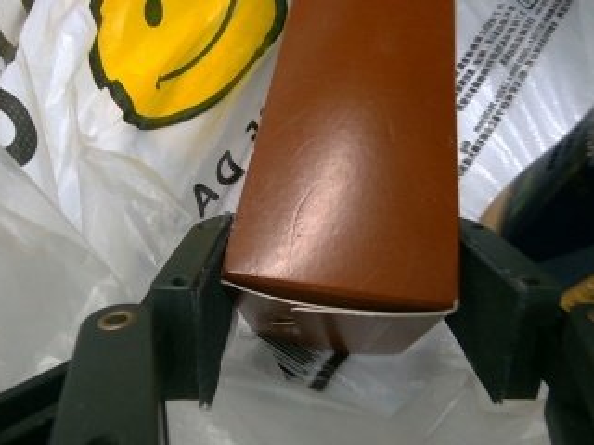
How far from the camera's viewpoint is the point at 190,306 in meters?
0.07

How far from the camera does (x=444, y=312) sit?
7.3cm

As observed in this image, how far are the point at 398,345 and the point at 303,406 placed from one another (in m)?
0.04

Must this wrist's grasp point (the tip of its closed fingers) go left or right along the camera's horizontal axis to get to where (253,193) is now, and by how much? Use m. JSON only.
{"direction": "left", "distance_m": 0.018}

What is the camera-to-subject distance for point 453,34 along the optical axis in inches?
3.79

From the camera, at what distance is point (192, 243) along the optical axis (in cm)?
8.1

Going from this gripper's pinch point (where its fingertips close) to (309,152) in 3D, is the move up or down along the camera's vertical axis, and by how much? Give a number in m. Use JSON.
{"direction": "up", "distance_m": 0.022}

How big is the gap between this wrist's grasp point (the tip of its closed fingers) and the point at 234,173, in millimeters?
51

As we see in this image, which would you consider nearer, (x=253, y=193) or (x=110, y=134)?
(x=253, y=193)

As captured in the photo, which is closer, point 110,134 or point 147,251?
point 147,251

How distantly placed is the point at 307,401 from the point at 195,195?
76 mm

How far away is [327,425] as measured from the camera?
4.68 inches

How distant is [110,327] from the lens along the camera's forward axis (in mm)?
63

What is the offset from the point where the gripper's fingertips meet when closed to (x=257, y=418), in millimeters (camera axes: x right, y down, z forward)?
(-21, 52, 7)

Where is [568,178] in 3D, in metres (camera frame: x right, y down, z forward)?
(0.063, -0.010, 0.092)

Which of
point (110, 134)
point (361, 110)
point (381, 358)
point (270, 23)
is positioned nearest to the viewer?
point (361, 110)

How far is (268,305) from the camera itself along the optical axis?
81 mm

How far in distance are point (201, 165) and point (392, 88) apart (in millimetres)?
81

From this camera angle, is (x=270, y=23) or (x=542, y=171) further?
(x=270, y=23)

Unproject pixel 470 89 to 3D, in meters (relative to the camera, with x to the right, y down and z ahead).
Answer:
(0.071, -0.055, 0.165)

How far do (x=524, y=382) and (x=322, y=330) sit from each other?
0.04 m

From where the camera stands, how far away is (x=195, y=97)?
165 mm

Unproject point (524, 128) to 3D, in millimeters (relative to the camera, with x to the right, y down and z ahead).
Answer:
(88, -36, 155)

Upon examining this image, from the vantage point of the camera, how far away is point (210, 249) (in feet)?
0.26

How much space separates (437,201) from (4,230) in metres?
0.14

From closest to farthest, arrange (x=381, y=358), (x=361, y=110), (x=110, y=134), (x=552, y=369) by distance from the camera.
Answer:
(x=552, y=369) → (x=361, y=110) → (x=381, y=358) → (x=110, y=134)

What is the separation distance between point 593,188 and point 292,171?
0.212ft
